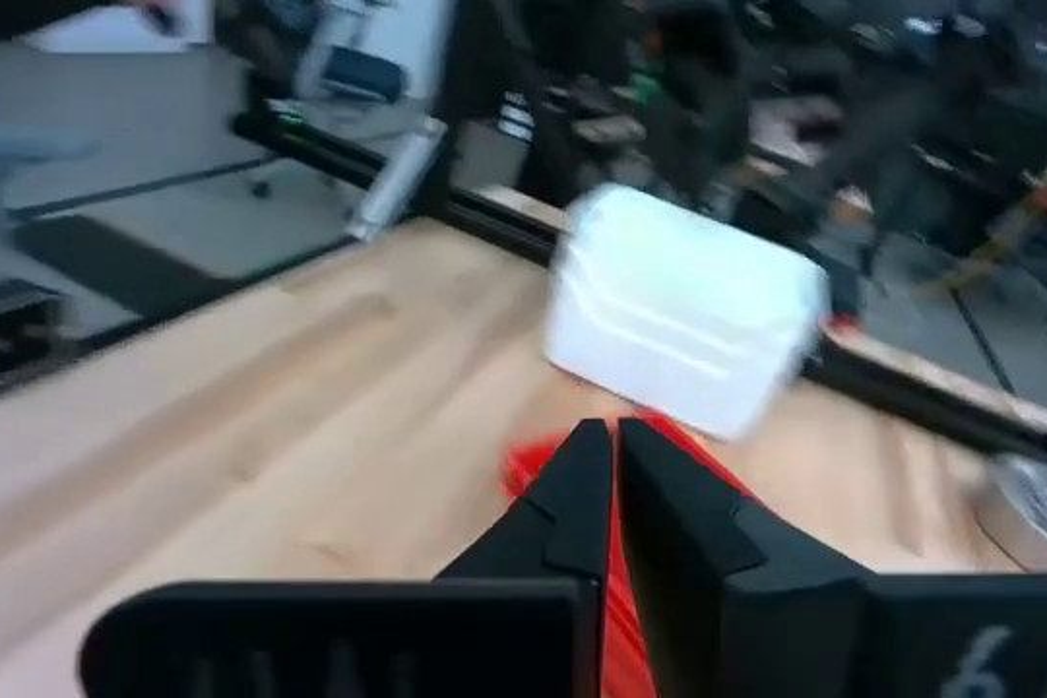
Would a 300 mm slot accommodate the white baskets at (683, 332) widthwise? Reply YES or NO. YES.
